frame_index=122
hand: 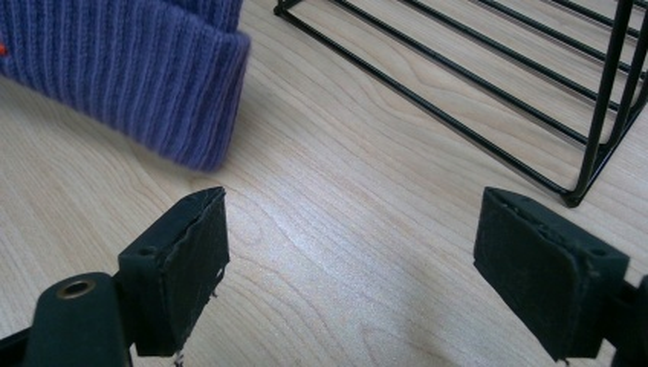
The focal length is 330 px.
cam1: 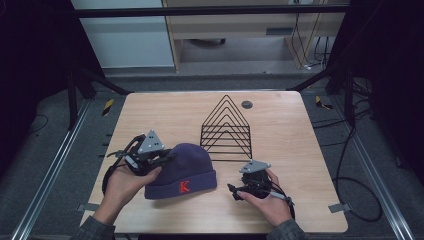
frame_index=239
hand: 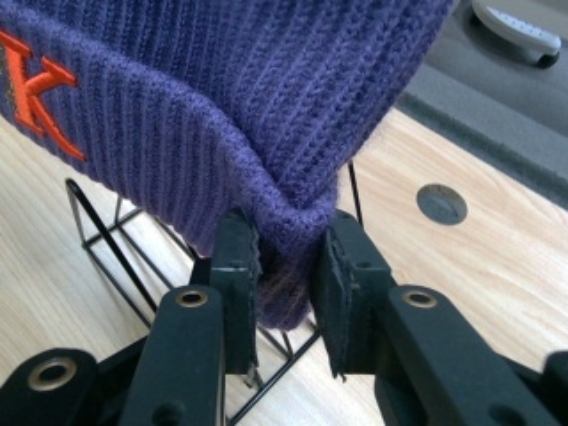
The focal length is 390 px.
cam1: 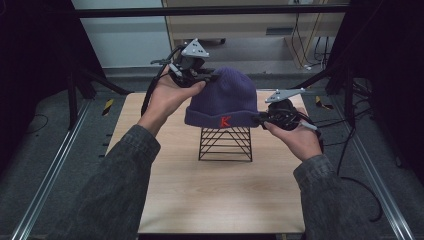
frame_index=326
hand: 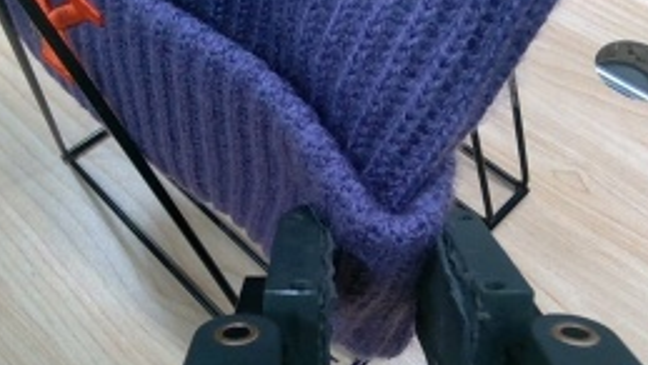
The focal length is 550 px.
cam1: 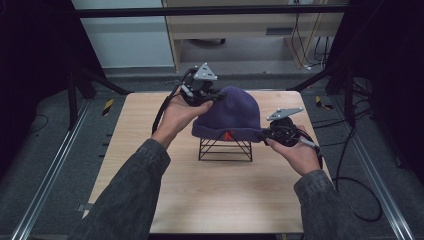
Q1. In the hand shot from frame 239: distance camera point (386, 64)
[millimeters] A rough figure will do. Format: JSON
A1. {"estimate_mm": 72}

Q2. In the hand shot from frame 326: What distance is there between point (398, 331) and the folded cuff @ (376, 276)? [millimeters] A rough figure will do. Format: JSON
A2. {"estimate_mm": 18}

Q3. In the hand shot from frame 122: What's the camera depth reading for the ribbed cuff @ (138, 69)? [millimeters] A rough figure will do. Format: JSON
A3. {"estimate_mm": 134}

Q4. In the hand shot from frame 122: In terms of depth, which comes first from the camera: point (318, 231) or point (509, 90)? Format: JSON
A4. {"estimate": "point (318, 231)"}

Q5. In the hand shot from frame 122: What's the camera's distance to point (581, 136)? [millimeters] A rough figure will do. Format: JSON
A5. {"estimate_mm": 156}

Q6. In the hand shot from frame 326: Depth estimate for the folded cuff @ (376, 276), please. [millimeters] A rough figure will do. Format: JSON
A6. {"estimate_mm": 80}

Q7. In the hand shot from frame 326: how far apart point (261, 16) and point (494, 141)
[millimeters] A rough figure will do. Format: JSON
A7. {"estimate_mm": 234}

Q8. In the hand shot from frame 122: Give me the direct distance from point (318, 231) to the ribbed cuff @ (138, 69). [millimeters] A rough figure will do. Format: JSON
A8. {"estimate_mm": 99}

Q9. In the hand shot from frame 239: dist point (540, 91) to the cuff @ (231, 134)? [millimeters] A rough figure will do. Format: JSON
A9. {"estimate_mm": 1763}

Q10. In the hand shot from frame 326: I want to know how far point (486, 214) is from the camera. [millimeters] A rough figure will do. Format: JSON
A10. {"estimate_mm": 265}

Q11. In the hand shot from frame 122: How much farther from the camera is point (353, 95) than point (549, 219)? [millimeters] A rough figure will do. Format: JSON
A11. {"estimate_mm": 102}

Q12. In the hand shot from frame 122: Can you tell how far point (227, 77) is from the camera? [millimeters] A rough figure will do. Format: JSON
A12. {"estimate_mm": 134}

